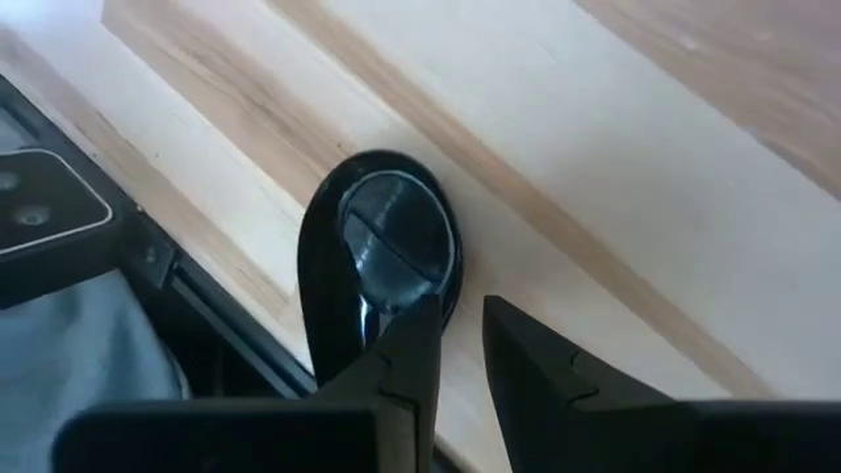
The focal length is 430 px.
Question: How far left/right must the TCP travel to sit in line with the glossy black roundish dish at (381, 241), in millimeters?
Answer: 22 mm to the left, roughly.

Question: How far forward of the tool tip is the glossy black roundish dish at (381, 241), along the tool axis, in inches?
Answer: Around 0.5 in forward.

